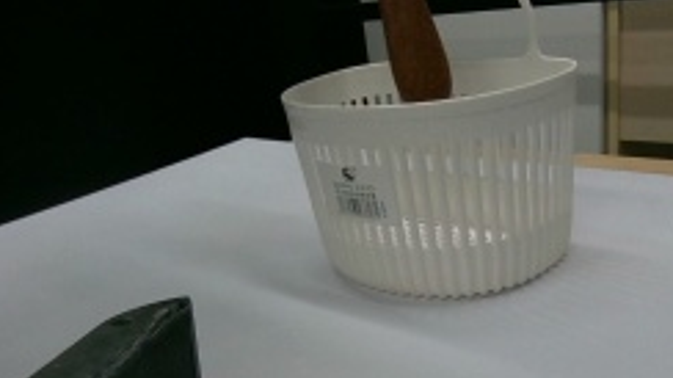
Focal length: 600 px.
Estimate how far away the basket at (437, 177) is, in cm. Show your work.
Actual size ≈ 14.0 cm
Edges: (305, 171), (573, 95)
Size in pixels = √((573 − 305)² + (171 − 95)²) = 279 px
Distance from the camera = focal length × actual size / size in pixels = 600 × 14.0 / 279 = 30.1 cm
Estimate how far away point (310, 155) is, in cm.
30.7
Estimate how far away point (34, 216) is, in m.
0.538
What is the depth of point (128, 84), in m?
1.029
